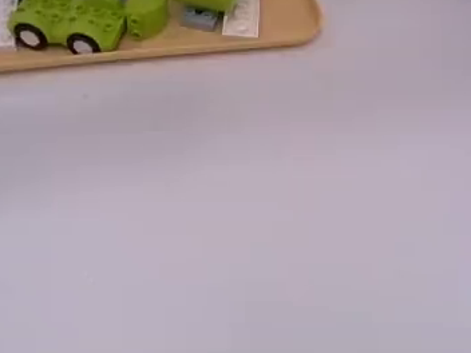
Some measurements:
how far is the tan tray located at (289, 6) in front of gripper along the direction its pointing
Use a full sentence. In the gripper's forward direction, the gap from the tips to the tan tray measures 16.9 inches.
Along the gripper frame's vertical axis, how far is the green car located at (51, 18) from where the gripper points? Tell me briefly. The gripper should go 2.4 inches down.
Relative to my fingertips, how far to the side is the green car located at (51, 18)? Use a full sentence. The left/right displacement of the green car located at (51, 18) relative to the tool tip is 6.1 inches left.
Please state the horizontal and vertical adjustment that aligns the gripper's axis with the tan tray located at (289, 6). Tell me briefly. The gripper should go 2.2 inches right and 2.7 inches down.
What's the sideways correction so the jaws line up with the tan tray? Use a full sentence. To be in line with the tan tray, the fingertips should slide 2.2 inches right.
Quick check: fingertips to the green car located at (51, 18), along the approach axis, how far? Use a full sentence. The forward distance from the fingertips along the tool axis to the green car located at (51, 18) is 14.1 inches.
